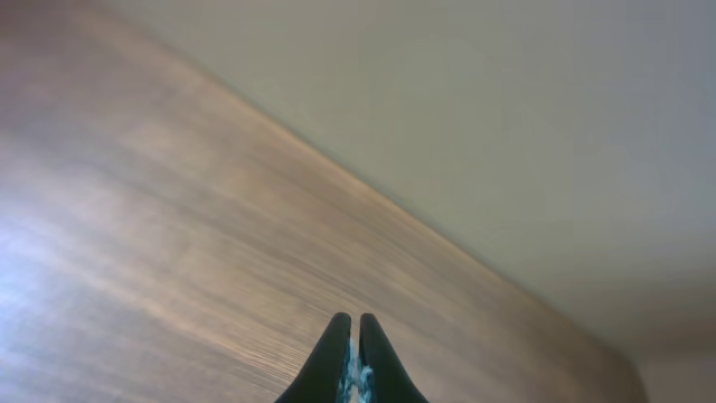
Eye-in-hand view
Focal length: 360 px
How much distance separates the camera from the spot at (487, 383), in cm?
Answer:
61.9 centimeters
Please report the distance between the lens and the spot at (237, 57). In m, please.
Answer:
0.584 meters
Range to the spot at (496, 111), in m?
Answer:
0.552 meters
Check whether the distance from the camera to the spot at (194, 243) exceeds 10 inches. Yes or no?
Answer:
yes
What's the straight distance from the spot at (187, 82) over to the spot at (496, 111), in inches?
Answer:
19.4 inches
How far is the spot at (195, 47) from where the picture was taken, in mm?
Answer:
587 millimeters
